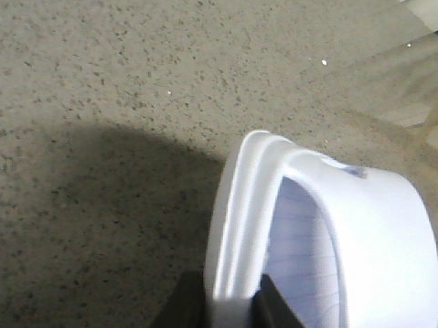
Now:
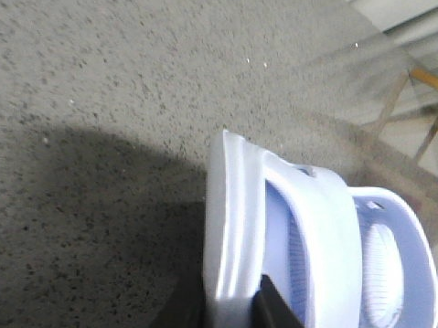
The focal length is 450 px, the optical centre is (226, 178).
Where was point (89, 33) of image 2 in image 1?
[181, 33]
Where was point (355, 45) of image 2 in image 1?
[407, 45]
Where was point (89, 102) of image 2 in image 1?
[181, 93]
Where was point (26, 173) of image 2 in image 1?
[136, 151]
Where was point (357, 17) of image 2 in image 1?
[409, 18]
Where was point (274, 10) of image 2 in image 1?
[333, 11]
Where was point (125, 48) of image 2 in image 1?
[209, 47]
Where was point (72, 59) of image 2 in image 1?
[168, 56]
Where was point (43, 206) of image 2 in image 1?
[148, 180]
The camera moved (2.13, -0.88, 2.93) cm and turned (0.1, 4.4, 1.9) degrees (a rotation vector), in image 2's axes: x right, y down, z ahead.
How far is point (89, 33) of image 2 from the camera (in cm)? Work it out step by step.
Same point in image 1: (181, 33)
Lens distortion: small
Without the rotation = (181, 33) rotated by (-0.1, -4.4, -1.9) degrees = (141, 34)
Disparity in x = 141 − 89 = 52 px
Pixels from centre = 141 − 226 = -85 px
Depth = (focal length × move right − pixels from centre × move ahead) ÷ disparity = (450 × 2.13 − (-85) × 2.93) ÷ 52 = (958.5 − (-249.05)) ÷ 52 = 1207.55 ÷ 52 = 23.2 cm
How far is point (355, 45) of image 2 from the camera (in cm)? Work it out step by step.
Same point in image 1: (407, 45)
Lens distortion: small
Without the rotation = (407, 45) rotated by (-0.1, -4.4, -1.9) degrees = (364, 44)
Disparity in x = 364 − 355 = 9 px, too small to triangulate
Estimated depth ≈ 63.3 cm
